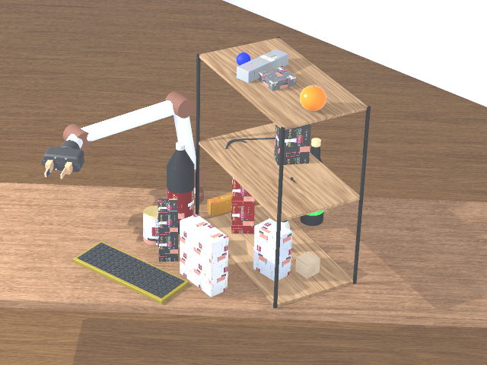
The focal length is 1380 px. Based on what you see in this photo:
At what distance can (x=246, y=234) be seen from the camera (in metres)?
4.44

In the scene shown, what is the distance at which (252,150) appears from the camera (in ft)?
14.13

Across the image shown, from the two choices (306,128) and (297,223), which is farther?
(297,223)

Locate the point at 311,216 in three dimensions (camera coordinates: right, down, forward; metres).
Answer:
(0.222, 0.110, 4.493)

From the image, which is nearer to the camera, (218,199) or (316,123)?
(218,199)

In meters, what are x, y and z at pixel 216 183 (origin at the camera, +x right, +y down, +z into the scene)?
(-0.126, 0.005, 6.435)

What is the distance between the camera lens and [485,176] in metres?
6.55

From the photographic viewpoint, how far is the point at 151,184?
641.5cm

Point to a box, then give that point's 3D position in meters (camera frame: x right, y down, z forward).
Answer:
(268, 249), at (0.075, 0.205, 4.190)

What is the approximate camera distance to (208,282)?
4.14 m

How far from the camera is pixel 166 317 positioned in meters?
5.54

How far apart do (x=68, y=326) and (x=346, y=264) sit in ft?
5.13

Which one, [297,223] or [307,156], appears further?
[297,223]

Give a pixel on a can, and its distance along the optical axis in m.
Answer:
(151, 225), 4.348 m

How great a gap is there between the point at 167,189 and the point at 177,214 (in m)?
0.18

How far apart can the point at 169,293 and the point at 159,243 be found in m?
0.20

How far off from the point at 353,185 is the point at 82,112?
149.0cm

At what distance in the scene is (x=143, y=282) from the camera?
4187 mm

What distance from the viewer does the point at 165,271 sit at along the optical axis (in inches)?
167.20
